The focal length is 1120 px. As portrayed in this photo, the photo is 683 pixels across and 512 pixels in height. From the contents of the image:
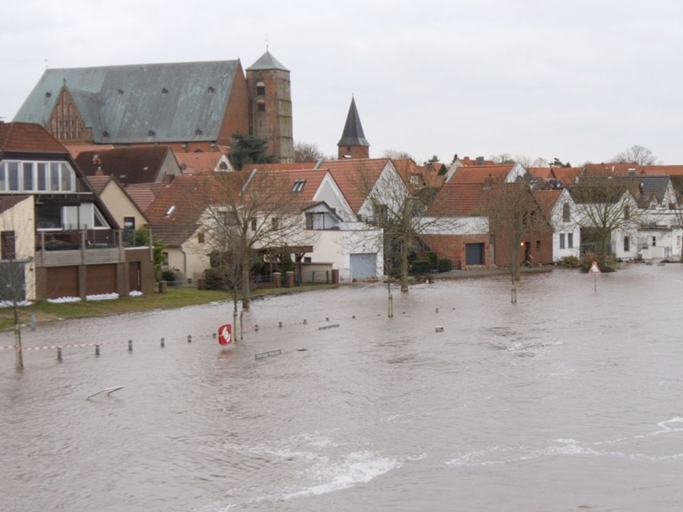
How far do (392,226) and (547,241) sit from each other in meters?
20.4

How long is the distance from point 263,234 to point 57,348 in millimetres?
14824

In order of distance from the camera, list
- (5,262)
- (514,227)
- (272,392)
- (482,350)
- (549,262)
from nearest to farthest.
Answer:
(272,392) < (482,350) < (5,262) < (514,227) < (549,262)

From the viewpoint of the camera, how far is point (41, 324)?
43.9 meters

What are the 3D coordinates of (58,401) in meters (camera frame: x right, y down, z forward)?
(-6.92, 3.56, 27.77)

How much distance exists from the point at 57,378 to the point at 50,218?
22.5 meters

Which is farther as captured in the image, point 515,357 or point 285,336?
point 285,336

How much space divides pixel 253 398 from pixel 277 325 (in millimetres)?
14800

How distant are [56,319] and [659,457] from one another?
2981 cm

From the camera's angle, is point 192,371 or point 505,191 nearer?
point 192,371

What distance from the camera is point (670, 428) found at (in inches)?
902

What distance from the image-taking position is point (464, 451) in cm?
2163

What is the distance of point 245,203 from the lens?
4865 cm

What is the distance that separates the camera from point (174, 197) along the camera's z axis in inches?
2531

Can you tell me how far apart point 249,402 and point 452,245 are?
43.1 m

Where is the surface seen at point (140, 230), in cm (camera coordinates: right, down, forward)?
(-980, -122, 5508)

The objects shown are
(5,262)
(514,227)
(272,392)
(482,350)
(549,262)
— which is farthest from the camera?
(549,262)

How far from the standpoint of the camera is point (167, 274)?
5708cm

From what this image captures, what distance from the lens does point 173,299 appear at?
5239 cm

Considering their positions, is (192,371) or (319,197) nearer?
(192,371)

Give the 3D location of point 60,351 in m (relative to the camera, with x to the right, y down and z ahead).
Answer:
(-8.72, 2.98, 35.26)

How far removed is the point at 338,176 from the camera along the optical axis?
223ft

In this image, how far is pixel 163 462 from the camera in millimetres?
21698
